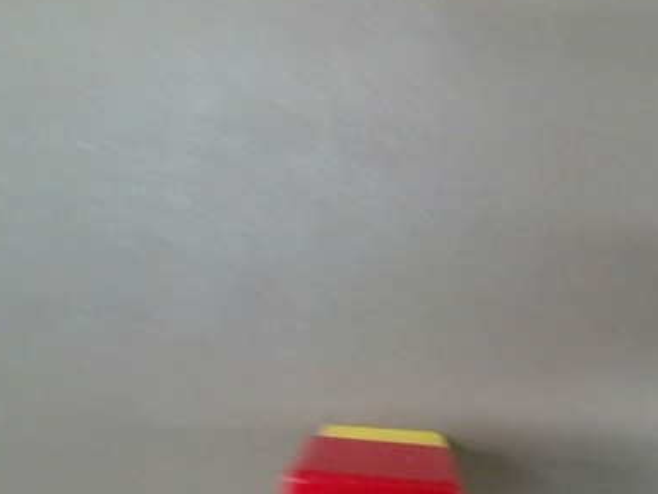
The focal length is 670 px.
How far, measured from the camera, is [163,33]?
293 millimetres

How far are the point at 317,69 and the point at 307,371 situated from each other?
0.417ft

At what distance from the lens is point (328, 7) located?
28.6 centimetres

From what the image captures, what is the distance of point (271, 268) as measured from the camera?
0.282m

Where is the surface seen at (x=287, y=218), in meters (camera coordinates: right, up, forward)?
(-0.017, 0.011, 0.283)

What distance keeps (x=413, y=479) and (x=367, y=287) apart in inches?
4.12

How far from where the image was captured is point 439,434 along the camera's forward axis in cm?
27.1

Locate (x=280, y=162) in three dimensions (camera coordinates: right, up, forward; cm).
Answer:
(-2.0, 3.5, 28.5)

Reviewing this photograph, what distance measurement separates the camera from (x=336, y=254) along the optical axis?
0.280m

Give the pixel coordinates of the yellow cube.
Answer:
[386, 434]

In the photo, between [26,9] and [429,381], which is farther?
[26,9]

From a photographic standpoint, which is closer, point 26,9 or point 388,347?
point 388,347

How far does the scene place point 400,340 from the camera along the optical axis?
275 mm

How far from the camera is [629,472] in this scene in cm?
26.3

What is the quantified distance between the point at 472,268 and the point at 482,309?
18mm

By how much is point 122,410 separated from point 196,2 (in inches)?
6.97

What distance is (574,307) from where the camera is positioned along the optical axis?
0.269m
